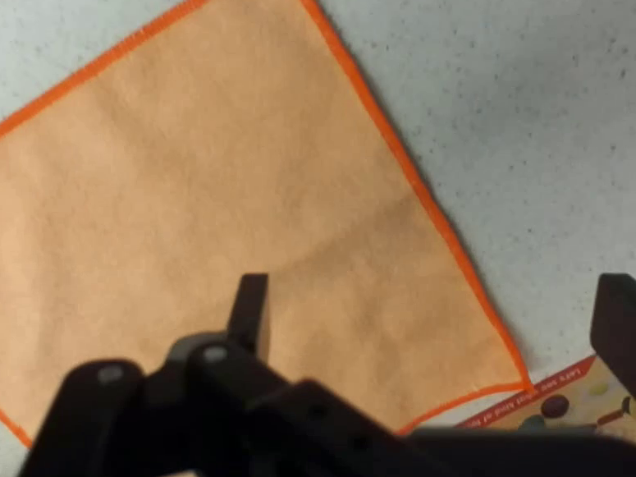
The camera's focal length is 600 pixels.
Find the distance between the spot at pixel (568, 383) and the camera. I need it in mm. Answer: It's roughly 359 millimeters from the lens.
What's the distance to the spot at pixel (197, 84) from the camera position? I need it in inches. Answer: I'd estimate 10.5 inches.
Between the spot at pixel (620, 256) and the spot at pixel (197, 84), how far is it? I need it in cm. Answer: Roughly 23.7 centimeters.
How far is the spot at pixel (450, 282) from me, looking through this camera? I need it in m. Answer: The depth is 0.325 meters.
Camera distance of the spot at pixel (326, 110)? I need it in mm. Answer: Somewhere near 275 millimeters.
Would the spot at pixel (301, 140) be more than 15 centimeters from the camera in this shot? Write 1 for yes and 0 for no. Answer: 1
